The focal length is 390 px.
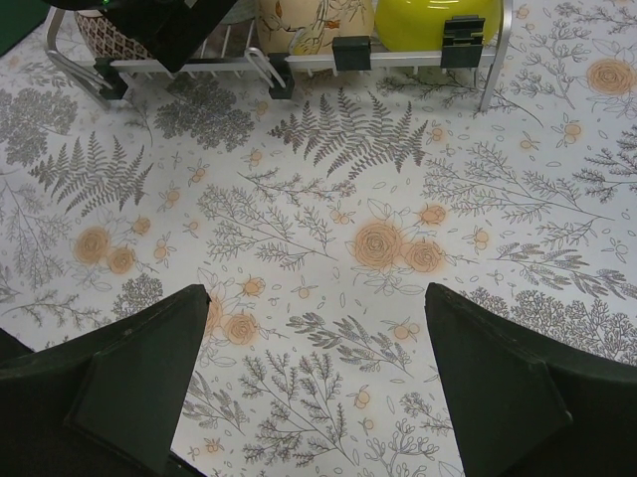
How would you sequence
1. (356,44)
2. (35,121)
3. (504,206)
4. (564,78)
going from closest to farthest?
(356,44), (504,206), (564,78), (35,121)

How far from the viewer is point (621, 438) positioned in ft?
0.183

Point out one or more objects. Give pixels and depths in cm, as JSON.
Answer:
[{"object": "floral cloth", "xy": [378, 248], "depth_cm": 34.4}]

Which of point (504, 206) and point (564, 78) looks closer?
point (504, 206)

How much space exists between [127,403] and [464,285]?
28.5cm

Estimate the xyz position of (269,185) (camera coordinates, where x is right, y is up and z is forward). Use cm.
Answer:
(-4.9, 5.6, 38.3)

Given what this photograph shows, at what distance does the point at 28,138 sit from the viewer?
18.09 inches

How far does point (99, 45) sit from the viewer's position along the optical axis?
0.377 meters

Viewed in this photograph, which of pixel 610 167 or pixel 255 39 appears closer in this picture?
pixel 610 167

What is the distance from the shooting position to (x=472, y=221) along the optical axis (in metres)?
0.337

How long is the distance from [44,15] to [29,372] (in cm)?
63.3

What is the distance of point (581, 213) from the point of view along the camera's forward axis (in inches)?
12.69

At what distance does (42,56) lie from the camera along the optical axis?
0.499 metres

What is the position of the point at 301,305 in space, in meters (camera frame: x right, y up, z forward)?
(-0.016, -0.055, 0.342)

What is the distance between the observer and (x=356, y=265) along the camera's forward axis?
344mm

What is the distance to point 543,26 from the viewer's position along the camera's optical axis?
1.250 feet

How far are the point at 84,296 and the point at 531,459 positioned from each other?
0.412 meters

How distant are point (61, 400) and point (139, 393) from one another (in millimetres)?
30
